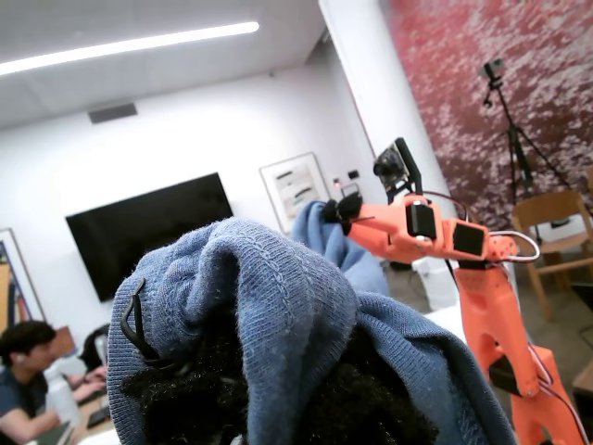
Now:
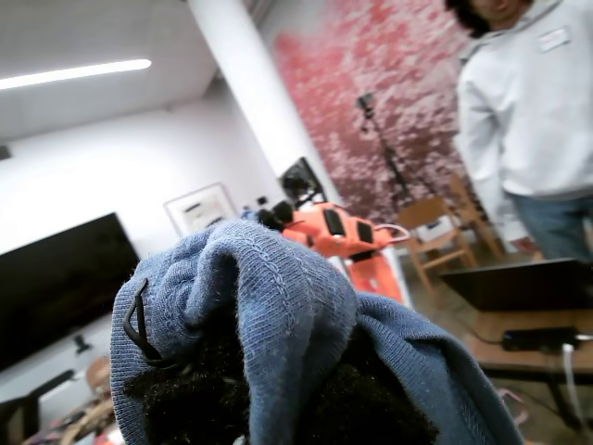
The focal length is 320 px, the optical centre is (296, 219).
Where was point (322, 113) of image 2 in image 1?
[436, 82]
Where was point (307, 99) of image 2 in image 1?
[419, 65]
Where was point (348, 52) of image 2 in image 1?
[477, 11]
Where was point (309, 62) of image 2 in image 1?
[427, 23]
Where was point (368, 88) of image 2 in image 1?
[496, 54]
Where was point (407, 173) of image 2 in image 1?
[533, 159]
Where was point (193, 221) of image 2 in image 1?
[283, 188]
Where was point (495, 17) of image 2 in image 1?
out of view
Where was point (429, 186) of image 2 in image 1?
[560, 177]
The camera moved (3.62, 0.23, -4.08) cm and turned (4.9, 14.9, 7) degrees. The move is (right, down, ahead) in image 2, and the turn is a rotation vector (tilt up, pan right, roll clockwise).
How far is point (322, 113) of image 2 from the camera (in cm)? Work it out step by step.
Same point in image 1: (436, 82)
Lens distortion: small
With the camera's turn undone = (436, 82) rotated by (-4.9, -14.9, -7) degrees = (328, 112)
Parallax in x = 328 - 322 = 6 px, too small to triangulate
Depth ≈ 255.4 cm
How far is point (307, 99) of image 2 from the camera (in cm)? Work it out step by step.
Same point in image 1: (419, 65)
Lens distortion: small
With the camera's turn undone = (419, 65) rotated by (-4.9, -14.9, -7) degrees = (312, 97)
Parallax in x = 312 - 307 = 5 px, too small to triangulate
Depth ≈ 261.4 cm
